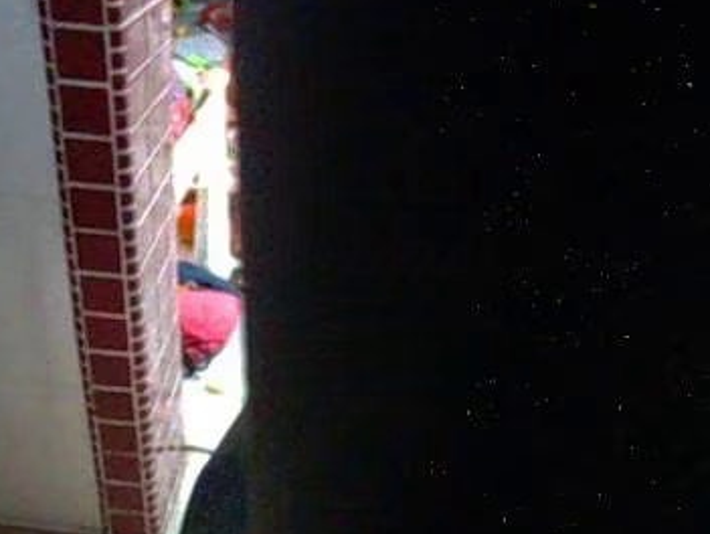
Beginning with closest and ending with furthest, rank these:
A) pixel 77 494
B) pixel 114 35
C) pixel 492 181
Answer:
pixel 492 181
pixel 114 35
pixel 77 494

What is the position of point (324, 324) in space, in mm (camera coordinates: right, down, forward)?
(-2, 4, 61)

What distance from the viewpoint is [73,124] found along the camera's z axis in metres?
0.694

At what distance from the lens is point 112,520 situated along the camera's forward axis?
3.088 ft

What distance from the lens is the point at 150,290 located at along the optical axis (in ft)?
2.713

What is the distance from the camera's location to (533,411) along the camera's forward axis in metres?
0.060

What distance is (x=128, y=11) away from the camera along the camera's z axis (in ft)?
2.161

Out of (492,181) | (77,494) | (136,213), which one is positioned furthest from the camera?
(77,494)

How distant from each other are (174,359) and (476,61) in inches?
37.61

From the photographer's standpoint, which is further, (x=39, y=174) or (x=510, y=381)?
(x=39, y=174)

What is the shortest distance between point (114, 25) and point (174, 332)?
0.415 metres

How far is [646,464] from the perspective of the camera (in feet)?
0.200

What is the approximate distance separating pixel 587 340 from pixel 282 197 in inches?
0.96

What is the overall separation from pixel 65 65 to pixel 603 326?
0.683m

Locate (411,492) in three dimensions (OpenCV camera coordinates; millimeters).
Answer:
(4, 18, 64)

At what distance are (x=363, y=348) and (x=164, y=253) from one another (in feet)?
2.741

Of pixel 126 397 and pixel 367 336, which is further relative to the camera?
pixel 126 397

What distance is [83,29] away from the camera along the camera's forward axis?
648 millimetres

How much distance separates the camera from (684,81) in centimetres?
5.3

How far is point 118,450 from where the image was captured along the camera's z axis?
2.900 feet

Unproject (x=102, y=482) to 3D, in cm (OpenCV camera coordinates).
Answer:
(-28.5, 24.2, 91.1)

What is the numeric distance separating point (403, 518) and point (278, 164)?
30 mm

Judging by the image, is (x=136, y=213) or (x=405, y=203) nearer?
(x=405, y=203)
